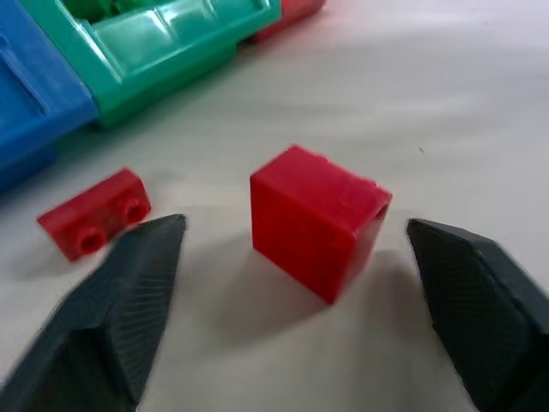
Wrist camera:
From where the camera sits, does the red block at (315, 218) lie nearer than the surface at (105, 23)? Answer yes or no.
yes

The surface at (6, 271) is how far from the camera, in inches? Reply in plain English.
The surface at (6, 271) is at a depth of 4.5 in.

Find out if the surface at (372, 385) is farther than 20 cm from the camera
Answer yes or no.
no

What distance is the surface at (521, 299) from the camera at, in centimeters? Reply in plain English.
The surface at (521, 299) has a depth from the camera of 6.0 cm.

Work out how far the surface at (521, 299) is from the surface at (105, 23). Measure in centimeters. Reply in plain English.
The surface at (521, 299) and the surface at (105, 23) are 17.2 cm apart.

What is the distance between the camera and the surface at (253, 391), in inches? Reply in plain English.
Looking through the camera, the surface at (253, 391) is about 3.4 in away.

